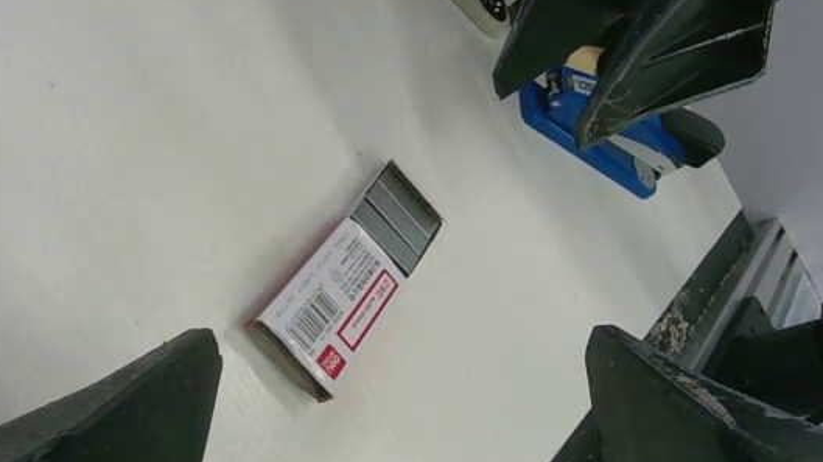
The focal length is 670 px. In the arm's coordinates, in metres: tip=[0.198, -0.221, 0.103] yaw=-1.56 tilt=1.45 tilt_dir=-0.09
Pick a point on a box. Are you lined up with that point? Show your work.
Box: at (315, 325)
Going straight down, the gripper lands at: (207, 435)
Gap right in the picture ≈ 0.028 m
Gap up in the picture ≈ 0.042 m
Picture right, in the arm's axes = (cos(yaw), sin(yaw)) = (cos(-1.56), sin(-1.56)) = (0.011, -1.000)
Picture up, in the arm's axes = (-sin(yaw), cos(yaw)) = (1.000, 0.011)
Move = gap right × picture right + gap up × picture up = 0.028 × (0.011, -1.000) + 0.042 × (1.000, 0.011) = (0.042, -0.028) m
Target = tip + move = (0.198, -0.221) + (0.042, -0.028) = (0.240, -0.249) m
Length of the move = √(0.042² + (-0.028)²) = 0.050 m
Lined up (within 0.02 m)? 0.050 ≥ 0.02, so no
